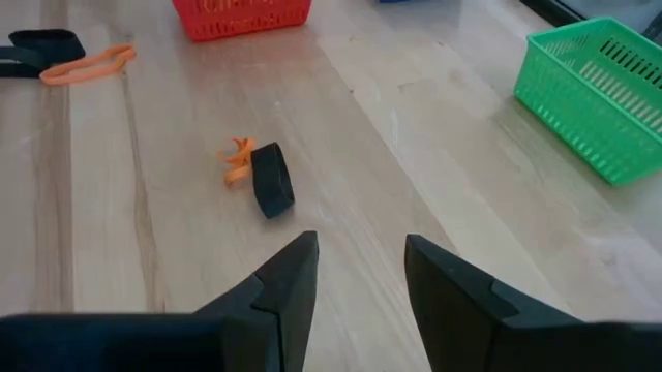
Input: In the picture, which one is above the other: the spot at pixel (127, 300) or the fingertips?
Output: The fingertips
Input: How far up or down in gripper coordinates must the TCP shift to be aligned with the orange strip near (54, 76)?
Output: 4.5 cm up
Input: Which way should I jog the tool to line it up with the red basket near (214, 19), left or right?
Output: Left
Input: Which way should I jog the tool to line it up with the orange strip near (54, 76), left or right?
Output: Left
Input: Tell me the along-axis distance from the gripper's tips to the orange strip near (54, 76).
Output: 21.4 cm
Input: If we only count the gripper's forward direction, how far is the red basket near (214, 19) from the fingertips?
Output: 26.8 cm
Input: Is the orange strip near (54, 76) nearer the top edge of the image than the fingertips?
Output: Yes
